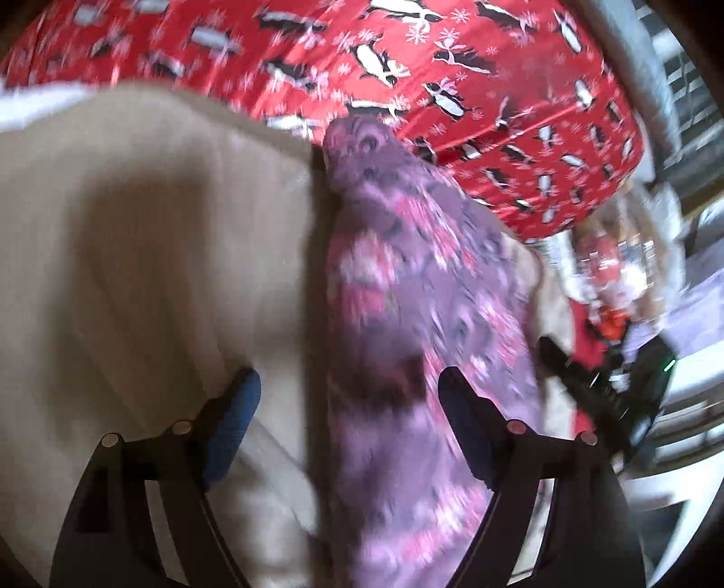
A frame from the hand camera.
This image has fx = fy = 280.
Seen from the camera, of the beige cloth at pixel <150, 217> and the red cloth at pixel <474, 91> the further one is the red cloth.
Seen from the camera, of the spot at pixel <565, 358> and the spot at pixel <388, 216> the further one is the spot at pixel <565, 358>.
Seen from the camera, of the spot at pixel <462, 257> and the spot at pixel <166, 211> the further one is the spot at pixel <462, 257>.
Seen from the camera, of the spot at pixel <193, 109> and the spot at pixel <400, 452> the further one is the spot at pixel <193, 109>.
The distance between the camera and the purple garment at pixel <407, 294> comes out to 12.2 cm.
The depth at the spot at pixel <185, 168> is 11.8 cm.
